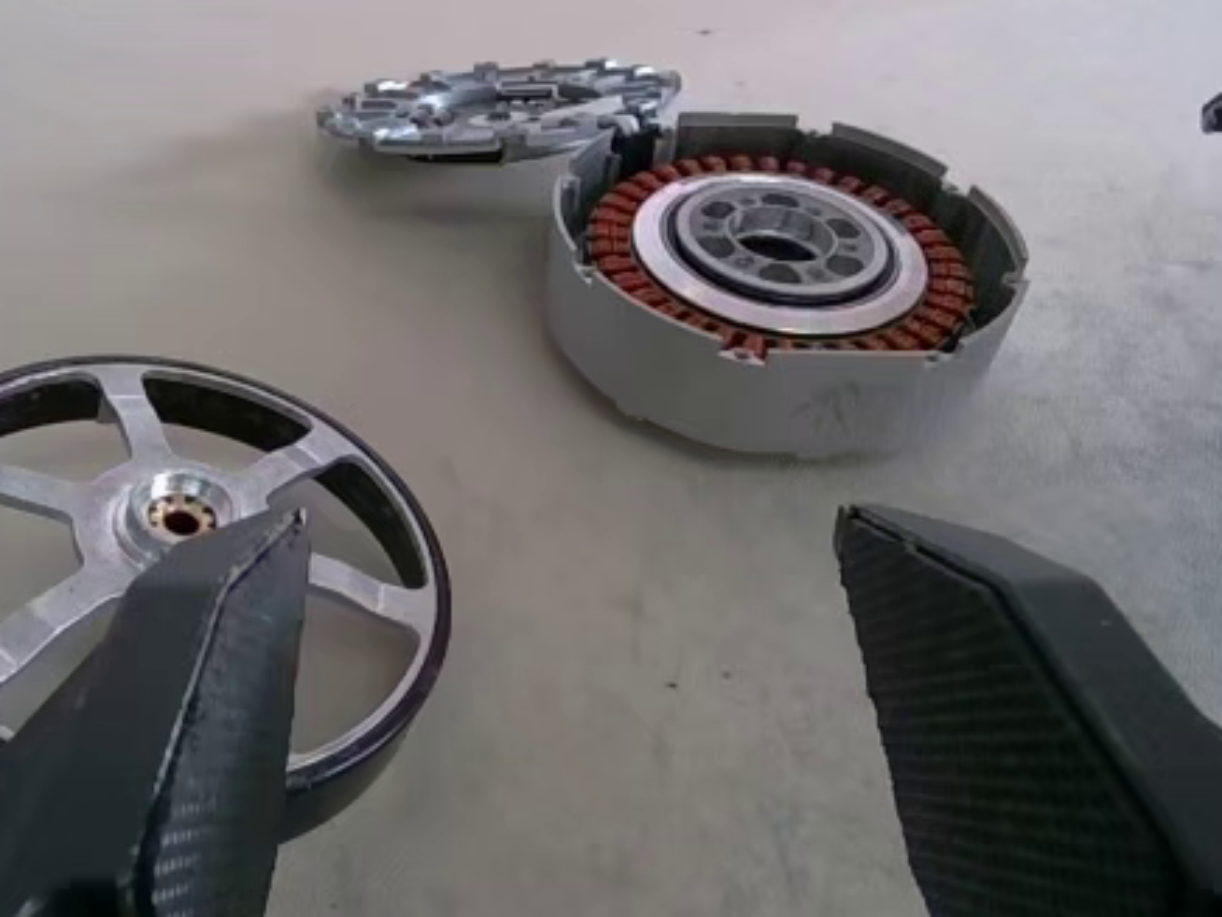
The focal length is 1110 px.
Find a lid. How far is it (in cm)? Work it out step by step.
Location: (486, 116)
Edges: (318, 116), (662, 107)
Size in the image = sqrt((662 - 318)^2 + (116 - 107)^2) = 344 px
Actual size: about 8.4 cm
Distance = focal length * actual size / size in the image = 1110 * 8.4 / 344 = 27.1 cm
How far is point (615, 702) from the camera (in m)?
0.168
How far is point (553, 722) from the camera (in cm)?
16.5
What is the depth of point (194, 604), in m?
0.076
